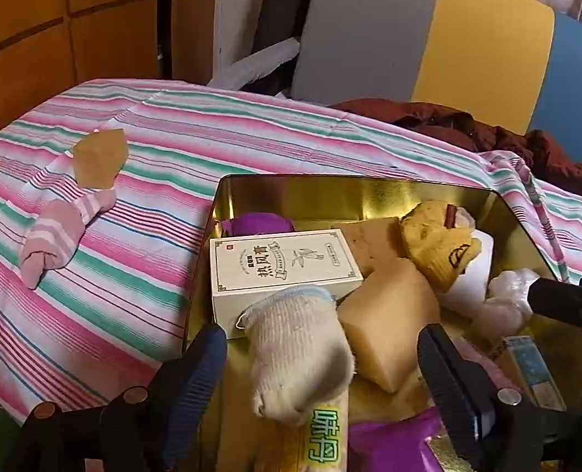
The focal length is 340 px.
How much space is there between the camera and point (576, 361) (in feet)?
0.567

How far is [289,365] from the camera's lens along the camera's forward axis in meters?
0.148

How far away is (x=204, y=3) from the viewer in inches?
42.26

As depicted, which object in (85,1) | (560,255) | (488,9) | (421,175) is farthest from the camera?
(488,9)

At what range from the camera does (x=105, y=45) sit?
2.439 feet

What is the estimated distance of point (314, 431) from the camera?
0.517 feet

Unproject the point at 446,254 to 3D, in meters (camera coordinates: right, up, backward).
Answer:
(0.112, -0.014, -0.226)

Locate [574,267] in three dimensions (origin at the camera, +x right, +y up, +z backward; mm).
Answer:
(334, -37, -297)

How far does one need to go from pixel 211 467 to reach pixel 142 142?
395mm

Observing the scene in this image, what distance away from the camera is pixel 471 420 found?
6.2 cm

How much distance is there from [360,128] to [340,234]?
0.284 metres

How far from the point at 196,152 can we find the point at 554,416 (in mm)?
416

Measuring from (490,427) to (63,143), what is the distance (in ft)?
1.816

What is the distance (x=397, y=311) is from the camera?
0.607 feet

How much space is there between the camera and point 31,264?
22.8cm

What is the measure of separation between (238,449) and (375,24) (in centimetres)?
101.9

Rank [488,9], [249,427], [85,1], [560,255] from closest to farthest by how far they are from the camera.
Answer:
[249,427], [560,255], [85,1], [488,9]

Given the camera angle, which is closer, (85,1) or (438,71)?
(85,1)

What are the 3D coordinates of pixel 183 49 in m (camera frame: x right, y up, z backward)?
(-0.413, 0.691, -1.082)

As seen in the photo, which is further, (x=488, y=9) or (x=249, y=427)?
(x=488, y=9)

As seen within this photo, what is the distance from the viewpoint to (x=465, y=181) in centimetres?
39.3

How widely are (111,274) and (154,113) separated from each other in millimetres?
322

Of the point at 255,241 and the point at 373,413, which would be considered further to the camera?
the point at 255,241
